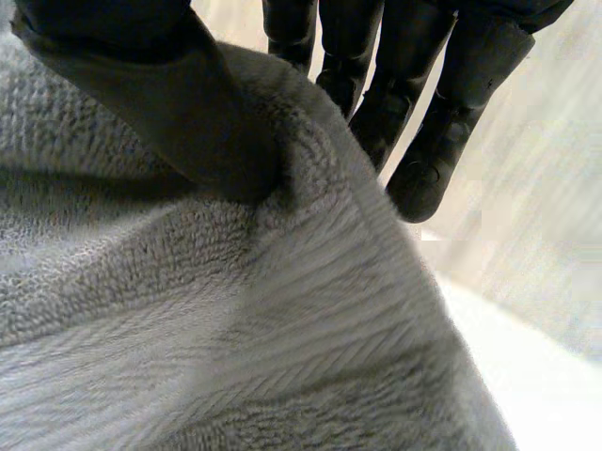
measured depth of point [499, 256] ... 540mm
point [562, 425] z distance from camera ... 430mm
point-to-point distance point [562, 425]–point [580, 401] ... 84mm
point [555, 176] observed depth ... 494mm
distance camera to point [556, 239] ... 501mm
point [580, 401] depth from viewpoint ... 485mm
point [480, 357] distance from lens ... 499mm
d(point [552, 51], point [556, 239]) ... 249mm
